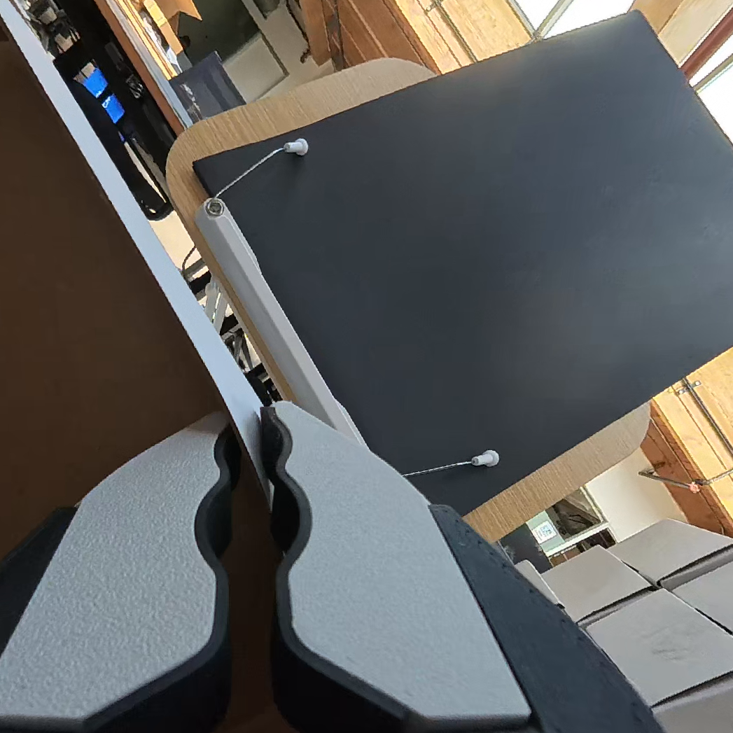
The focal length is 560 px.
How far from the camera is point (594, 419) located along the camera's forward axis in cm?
42.2

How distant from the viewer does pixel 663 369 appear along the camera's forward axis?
0.459m

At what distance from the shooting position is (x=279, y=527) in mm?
102

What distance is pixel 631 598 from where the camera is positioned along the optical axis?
387mm

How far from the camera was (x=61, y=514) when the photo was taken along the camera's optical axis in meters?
0.082

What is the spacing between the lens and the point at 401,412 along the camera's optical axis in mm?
368

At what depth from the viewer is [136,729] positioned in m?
0.057

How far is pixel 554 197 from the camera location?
482mm

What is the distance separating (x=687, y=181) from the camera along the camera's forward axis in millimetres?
540

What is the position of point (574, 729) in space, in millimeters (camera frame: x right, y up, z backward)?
(22, -41, -63)
